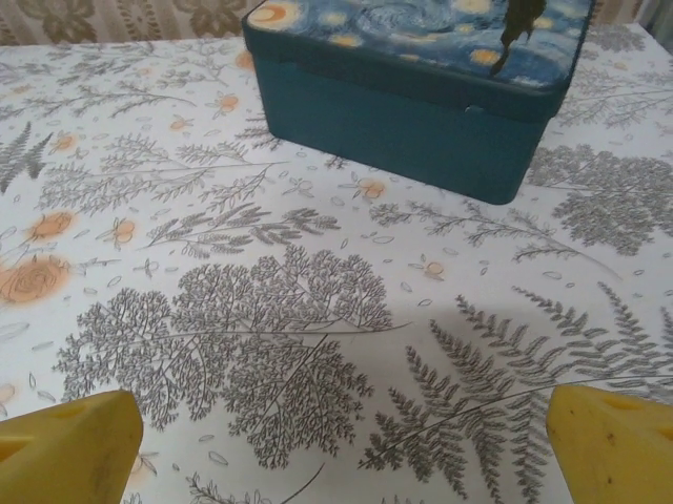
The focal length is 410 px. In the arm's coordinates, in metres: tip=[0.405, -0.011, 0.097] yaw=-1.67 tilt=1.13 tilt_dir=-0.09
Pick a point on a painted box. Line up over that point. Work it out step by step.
Painted box: pixel (440, 93)
Spot straight below the gripper: (350, 478)
Gap right in the picture ≈ 0.050 m
Gap up in the picture ≈ 0.156 m
Picture right, in the arm's axes = (cos(yaw), sin(yaw)) = (cos(-1.67), sin(-1.67)) = (-0.099, -0.995)
Picture up, in the arm's axes = (-sin(yaw), cos(yaw)) = (0.995, -0.099)
Move = gap right × picture right + gap up × picture up = 0.050 × (-0.099, -0.995) + 0.156 × (0.995, -0.099) = (0.150, -0.065) m
New position = tip + move = (0.405, -0.011) + (0.150, -0.065) = (0.555, -0.076) m
Length of the move = √(0.150² + (-0.065)²) = 0.163 m
Lined up already (within 0.02 m)? 0.163 ≥ 0.02, so no
